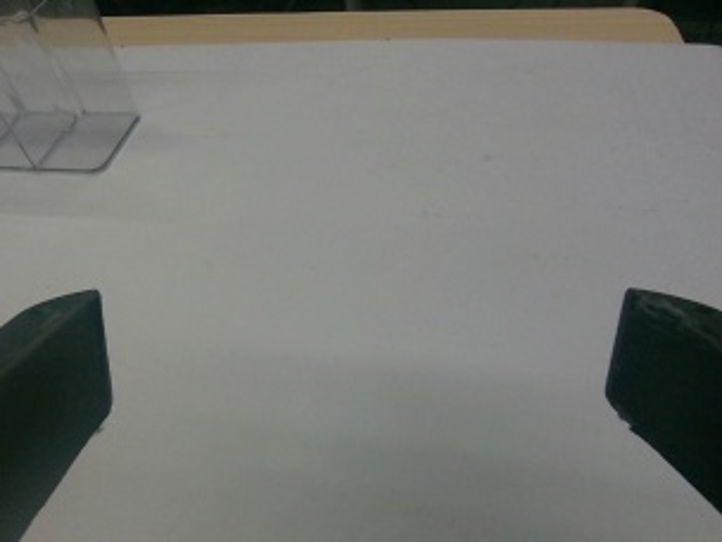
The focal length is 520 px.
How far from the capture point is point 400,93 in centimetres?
31.5

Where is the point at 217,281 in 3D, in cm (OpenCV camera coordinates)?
(-6.4, 0.5, 22.3)

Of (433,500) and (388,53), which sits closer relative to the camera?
(433,500)

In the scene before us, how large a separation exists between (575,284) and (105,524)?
7.79 inches

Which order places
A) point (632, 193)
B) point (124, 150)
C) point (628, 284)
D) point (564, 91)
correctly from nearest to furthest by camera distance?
point (628, 284) < point (632, 193) < point (124, 150) < point (564, 91)

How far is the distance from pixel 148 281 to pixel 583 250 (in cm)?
19.2

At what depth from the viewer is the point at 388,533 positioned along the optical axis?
15.9cm

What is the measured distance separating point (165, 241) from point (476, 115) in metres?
0.18

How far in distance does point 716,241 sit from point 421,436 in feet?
0.52

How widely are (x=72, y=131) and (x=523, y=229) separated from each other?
0.823ft

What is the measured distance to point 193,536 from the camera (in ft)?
0.52

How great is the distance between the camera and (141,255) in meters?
0.23

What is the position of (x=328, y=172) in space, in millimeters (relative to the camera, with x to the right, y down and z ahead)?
(-17, -52, 270)

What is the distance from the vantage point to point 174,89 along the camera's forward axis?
12.91 inches

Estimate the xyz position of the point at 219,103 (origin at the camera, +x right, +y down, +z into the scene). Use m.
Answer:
(-0.089, -0.105, 0.315)

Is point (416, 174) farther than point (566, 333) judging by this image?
Yes

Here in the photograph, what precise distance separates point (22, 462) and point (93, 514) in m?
0.12

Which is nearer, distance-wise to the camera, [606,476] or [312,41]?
[606,476]

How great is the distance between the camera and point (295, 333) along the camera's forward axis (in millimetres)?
206

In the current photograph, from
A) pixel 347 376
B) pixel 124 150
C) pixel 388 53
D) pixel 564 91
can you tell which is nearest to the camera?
pixel 347 376

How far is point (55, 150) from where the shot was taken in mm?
284

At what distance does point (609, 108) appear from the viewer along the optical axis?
301 millimetres

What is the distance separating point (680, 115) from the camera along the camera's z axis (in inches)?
11.64
